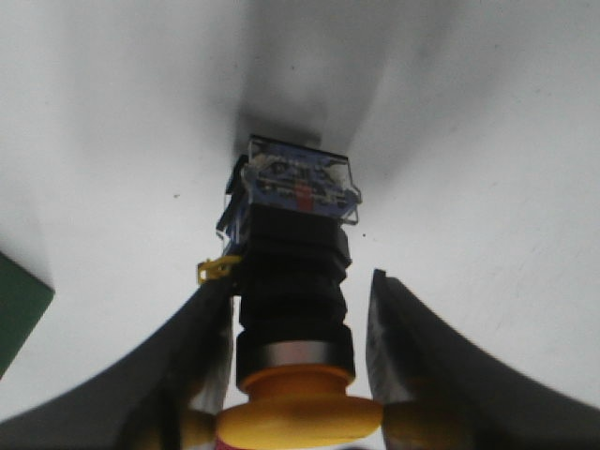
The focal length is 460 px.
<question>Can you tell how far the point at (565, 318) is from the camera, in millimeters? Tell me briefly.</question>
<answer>The camera sees the point at (565, 318) at a depth of 187 millimeters.</answer>
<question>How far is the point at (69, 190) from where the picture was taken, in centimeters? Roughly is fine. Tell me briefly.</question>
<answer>In camera coordinates, the point at (69, 190) has a depth of 17 centimeters.</answer>
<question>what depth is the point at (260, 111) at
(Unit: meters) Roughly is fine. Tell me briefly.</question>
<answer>Relative to the camera, the point at (260, 111) sits at a depth of 0.14 meters.</answer>
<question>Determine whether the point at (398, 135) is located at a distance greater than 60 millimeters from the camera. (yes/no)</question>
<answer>yes</answer>
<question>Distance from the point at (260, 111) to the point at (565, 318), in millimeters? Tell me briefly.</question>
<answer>From the point at (565, 318) to the point at (260, 111) it is 148 millimeters.</answer>
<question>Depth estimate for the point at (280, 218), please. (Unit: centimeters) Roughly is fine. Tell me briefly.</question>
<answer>The distance between the lens and the point at (280, 218) is 11 centimeters.</answer>
